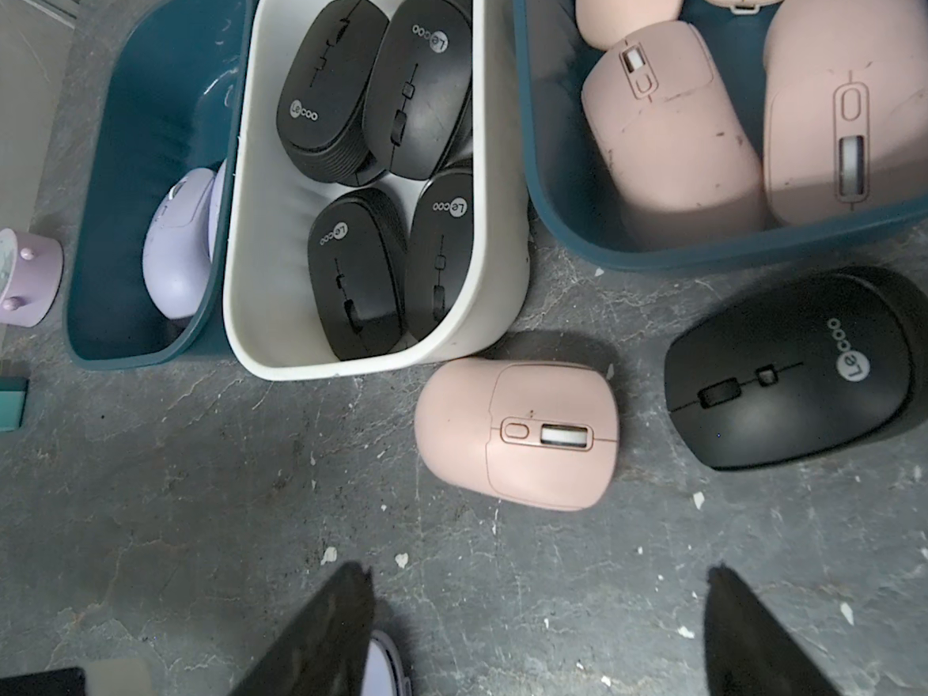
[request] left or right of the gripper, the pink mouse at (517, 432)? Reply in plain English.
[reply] To line up with the pink mouse at (517, 432), the gripper must shift left.
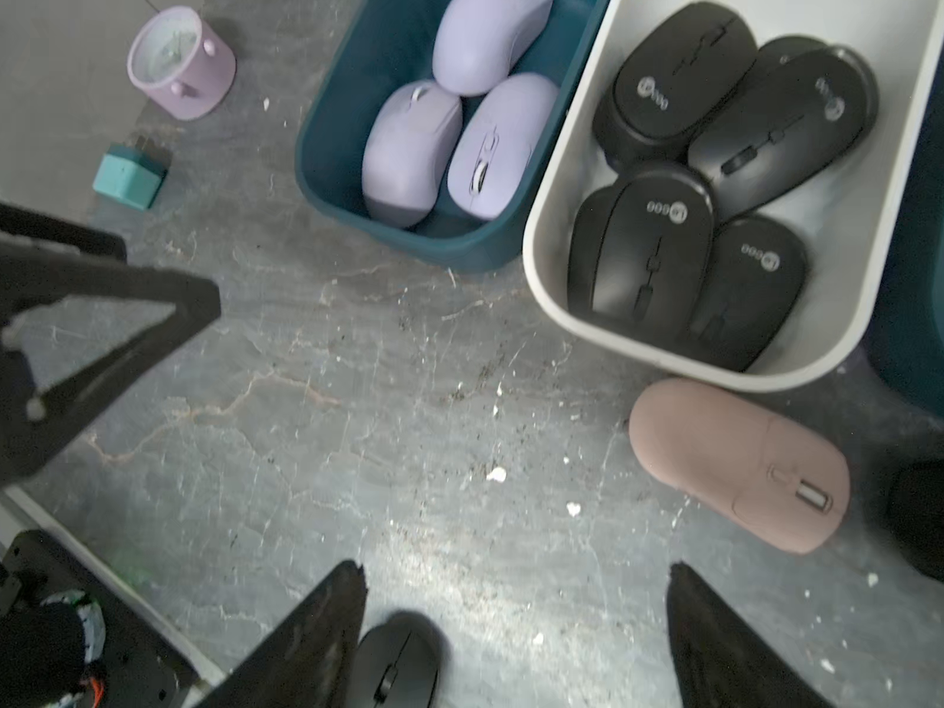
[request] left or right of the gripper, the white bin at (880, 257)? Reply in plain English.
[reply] To line up with the white bin at (880, 257), the gripper must shift right.
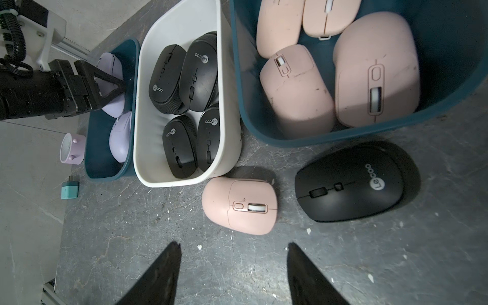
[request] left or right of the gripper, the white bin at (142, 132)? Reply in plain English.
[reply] To line up with the white bin at (142, 132), the gripper must shift left.
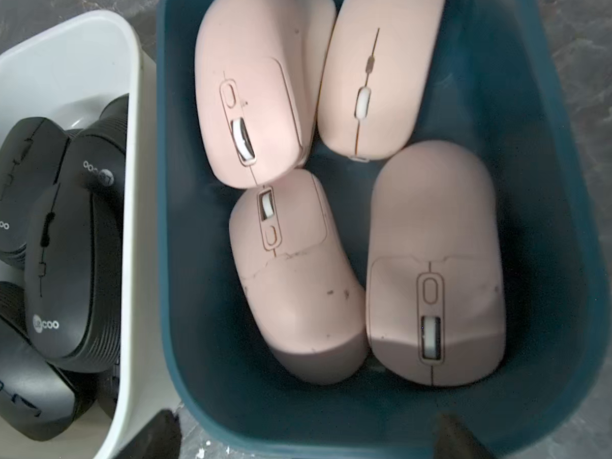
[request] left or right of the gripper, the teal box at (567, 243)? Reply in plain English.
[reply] To line up with the teal box at (567, 243), the gripper must shift right.
